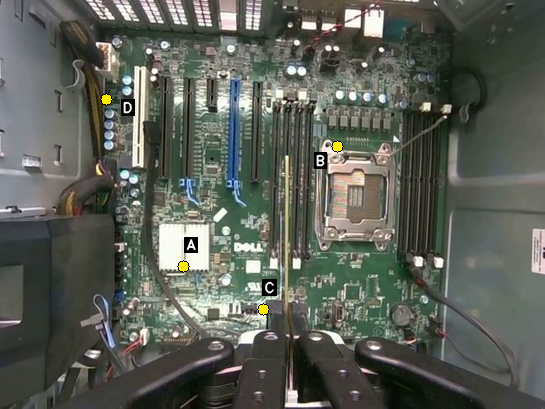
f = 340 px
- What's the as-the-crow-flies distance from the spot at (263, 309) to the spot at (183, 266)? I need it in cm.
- 8.4 cm.
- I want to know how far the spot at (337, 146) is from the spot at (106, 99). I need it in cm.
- 21.3 cm.
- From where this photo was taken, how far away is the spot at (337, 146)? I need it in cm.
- 31.6 cm.
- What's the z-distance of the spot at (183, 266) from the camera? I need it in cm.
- 30.0 cm.
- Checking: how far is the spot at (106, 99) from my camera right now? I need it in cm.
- 29.5 cm.
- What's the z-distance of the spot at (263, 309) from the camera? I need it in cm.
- 31.6 cm.
